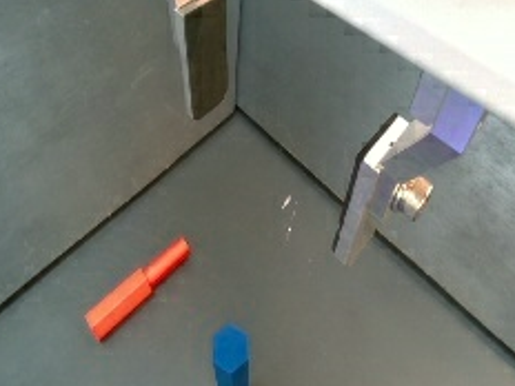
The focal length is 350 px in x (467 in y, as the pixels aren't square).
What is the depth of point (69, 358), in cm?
29.9
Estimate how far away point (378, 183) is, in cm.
10.9
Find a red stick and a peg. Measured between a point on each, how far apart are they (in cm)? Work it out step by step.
Red stick: pixel (136, 293), depth ≈ 30.8 cm
Peg: pixel (229, 373), depth ≈ 19.2 cm
Gap in the image plane ≈ 9.1 cm
Depth gap = 30.8 − 19.2 = 11.6 cm
Straight-line distance = √(gap in the image plane² + depth gap²) = √(9.1² + 11.6²) = 14.7 cm
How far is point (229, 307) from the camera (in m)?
0.321
